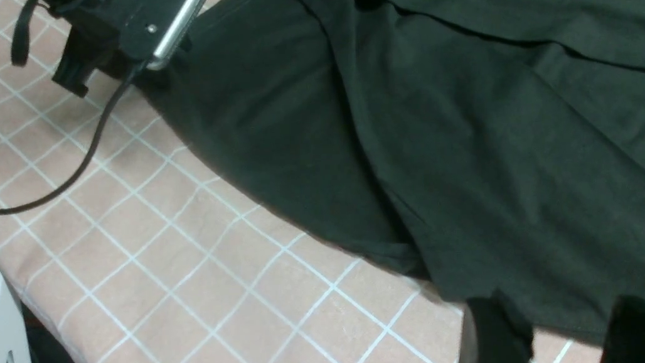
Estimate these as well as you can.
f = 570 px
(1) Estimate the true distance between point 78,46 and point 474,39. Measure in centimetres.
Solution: 33.7 cm
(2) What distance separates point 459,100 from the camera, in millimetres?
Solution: 493 mm
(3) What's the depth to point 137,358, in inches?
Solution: 16.3 in
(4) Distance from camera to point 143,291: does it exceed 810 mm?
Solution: No
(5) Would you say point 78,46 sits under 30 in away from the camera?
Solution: Yes
